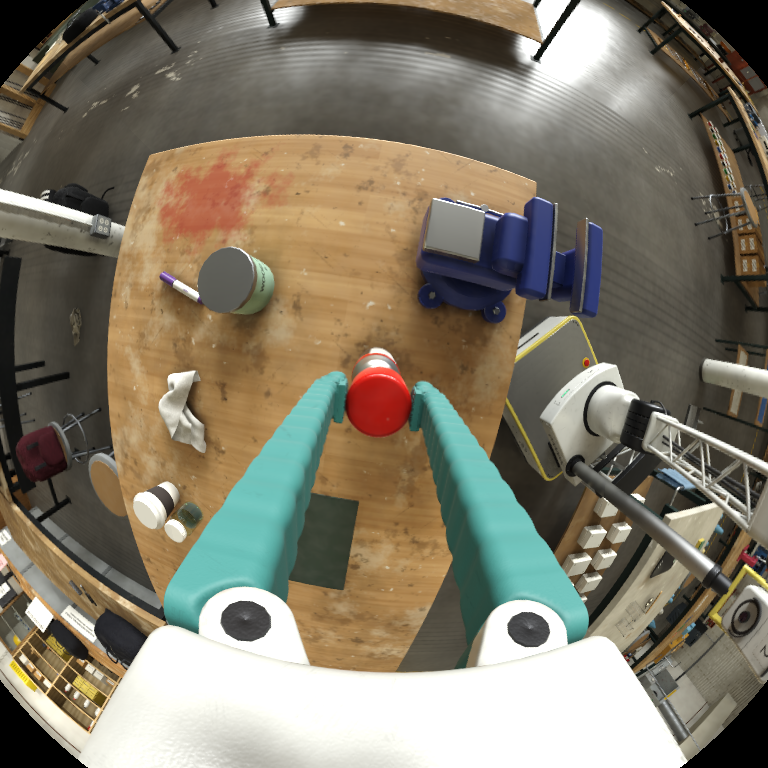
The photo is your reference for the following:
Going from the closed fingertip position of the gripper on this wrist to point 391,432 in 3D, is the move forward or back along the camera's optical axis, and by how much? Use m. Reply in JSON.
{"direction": "back", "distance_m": 0.023}

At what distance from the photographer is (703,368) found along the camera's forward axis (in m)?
1.386

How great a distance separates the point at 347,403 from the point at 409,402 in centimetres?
5.9

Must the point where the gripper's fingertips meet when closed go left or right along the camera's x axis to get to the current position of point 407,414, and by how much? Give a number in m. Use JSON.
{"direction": "right", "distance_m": 0.028}

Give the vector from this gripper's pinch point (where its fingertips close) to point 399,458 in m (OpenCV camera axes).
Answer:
(0.036, 0.127, 0.249)

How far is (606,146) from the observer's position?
1128 mm

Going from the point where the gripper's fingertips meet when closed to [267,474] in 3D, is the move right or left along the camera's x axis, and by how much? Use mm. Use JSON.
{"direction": "left", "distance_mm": 36}

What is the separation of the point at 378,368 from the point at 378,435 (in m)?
0.069

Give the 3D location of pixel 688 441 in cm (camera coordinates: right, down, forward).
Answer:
(272.2, 51.4, 155.2)

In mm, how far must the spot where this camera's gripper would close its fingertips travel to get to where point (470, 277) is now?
255

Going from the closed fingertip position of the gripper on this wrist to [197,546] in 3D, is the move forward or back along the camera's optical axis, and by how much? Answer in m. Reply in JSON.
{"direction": "back", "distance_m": 0.249}

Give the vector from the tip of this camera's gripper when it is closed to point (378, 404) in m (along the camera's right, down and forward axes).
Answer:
(0.001, 0.002, -0.029)

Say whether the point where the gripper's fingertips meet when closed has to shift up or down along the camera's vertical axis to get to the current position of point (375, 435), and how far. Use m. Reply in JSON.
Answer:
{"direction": "down", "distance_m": 0.033}

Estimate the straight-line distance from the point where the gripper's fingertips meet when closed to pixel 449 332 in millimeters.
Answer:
266

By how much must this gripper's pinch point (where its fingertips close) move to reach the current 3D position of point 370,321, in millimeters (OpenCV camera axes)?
(-18, -127, 202)

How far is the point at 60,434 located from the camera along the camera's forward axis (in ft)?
3.239

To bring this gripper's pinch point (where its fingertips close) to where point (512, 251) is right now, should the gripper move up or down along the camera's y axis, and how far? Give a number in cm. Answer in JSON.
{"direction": "up", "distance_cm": 19.2}

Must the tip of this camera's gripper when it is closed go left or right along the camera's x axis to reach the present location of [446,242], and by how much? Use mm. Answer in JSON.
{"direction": "right", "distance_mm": 90}

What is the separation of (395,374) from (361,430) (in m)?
0.066

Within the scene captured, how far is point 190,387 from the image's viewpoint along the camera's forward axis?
499 mm
